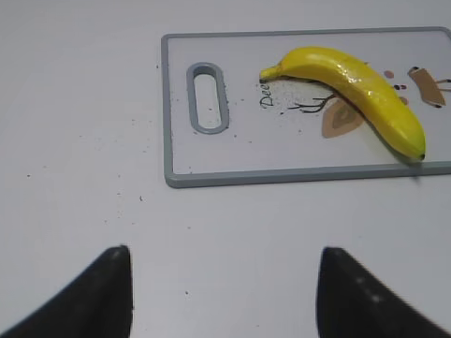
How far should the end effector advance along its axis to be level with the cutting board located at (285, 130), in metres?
0.338 metres or so.

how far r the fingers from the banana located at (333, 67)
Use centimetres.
39.6 centimetres away.

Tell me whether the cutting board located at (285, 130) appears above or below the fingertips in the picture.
In the picture, the cutting board located at (285, 130) is above the fingertips.

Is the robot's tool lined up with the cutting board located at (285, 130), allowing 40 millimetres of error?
No

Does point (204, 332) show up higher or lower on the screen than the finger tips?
Point (204, 332) is lower in the photo.

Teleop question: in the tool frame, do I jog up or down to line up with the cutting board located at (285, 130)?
Go down.

